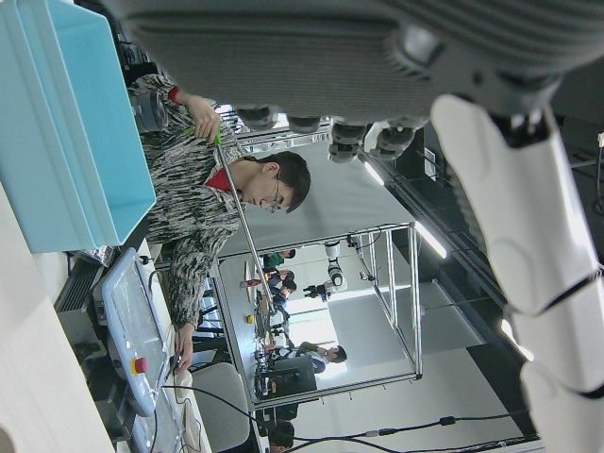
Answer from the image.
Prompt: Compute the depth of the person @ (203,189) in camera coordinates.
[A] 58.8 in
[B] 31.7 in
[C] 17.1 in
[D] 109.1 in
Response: A

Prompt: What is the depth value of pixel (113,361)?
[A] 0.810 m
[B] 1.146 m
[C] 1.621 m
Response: A

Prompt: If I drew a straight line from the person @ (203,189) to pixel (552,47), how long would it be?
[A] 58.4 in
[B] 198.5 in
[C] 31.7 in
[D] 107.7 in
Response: A

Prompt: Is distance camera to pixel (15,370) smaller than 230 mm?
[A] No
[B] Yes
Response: A

